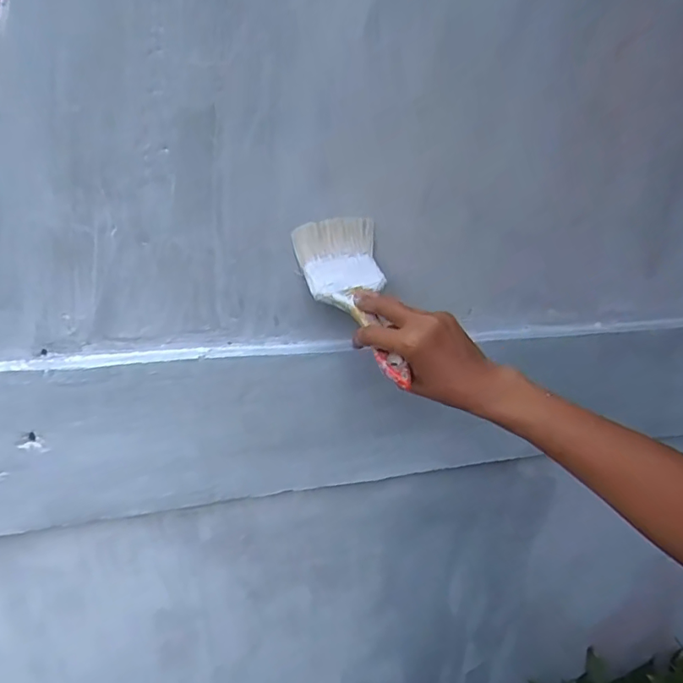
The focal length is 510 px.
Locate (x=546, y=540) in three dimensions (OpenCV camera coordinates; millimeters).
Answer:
(351, 341, 873)

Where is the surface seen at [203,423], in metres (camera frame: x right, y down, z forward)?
(-0.153, 0.090, 0.564)

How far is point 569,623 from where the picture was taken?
3.447ft

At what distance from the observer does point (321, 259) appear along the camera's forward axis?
20.29 inches

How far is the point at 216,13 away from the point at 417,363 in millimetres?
331

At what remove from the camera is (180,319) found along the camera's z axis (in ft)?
1.706

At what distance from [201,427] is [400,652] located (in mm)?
583

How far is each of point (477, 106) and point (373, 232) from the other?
0.157 metres

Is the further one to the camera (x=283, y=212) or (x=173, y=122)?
(x=283, y=212)

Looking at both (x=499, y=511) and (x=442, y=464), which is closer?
(x=442, y=464)

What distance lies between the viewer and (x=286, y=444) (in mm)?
625

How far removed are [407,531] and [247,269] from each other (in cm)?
46.5

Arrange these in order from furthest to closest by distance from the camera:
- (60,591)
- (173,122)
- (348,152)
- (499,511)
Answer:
1. (499,511)
2. (60,591)
3. (348,152)
4. (173,122)

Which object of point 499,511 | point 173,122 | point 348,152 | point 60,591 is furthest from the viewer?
point 499,511

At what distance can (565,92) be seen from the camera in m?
0.536

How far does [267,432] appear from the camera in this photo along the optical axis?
607 mm

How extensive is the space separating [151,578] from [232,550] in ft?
0.356

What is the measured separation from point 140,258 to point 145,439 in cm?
19.6

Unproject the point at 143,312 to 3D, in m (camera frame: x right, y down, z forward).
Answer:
(-0.197, -0.029, 0.507)

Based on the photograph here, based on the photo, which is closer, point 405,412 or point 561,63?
point 561,63

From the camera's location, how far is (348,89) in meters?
0.474

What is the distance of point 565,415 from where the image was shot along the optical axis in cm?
39.7

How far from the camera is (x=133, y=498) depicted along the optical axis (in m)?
0.582
